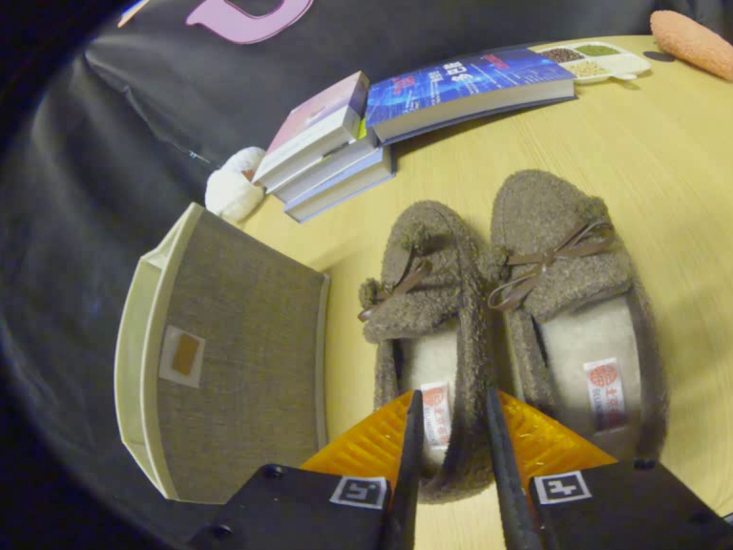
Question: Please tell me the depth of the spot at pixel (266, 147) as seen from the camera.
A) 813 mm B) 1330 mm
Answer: A)

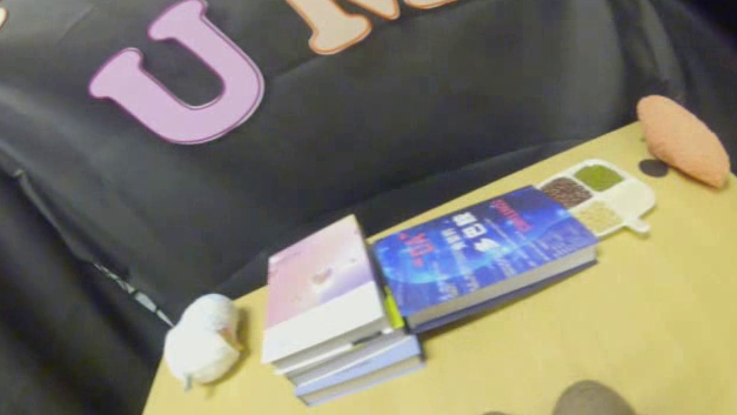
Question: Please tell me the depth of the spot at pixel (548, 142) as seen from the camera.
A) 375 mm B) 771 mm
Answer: B)

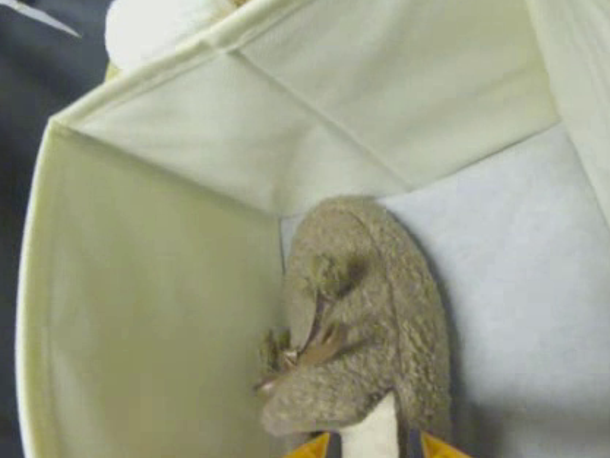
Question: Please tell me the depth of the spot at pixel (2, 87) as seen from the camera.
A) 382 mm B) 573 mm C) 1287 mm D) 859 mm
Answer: B)

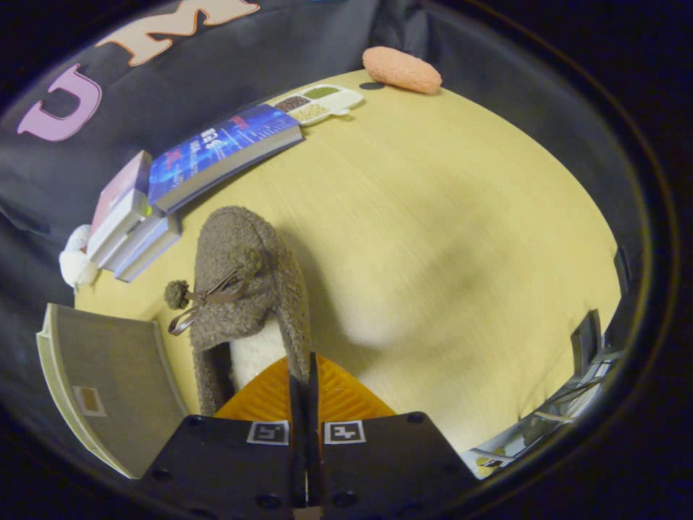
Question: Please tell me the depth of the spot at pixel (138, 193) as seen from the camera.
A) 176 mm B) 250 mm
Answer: B)

